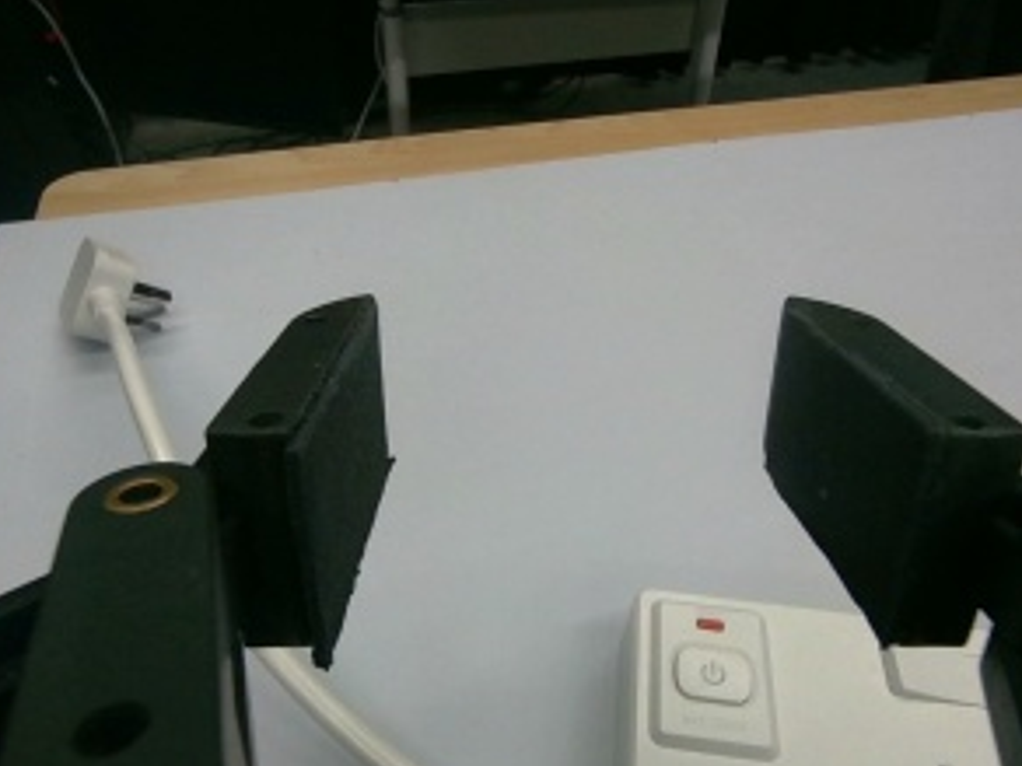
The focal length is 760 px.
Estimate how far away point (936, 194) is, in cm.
44.6
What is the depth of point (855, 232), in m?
0.410
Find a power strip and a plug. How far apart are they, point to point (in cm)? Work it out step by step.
Power strip: at (775, 711), depth: about 18.6 cm
Plug: at (106, 292), depth: about 30.0 cm
Gap across the image: about 25.6 cm
Depth gap = 30.0 - 18.6 = 11.4 cm
Distance = sqrt(gap across the image^2 + depth gap^2) = sqrt(25.6^2 + 11.4^2) = 28.0 cm
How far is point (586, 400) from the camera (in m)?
0.302
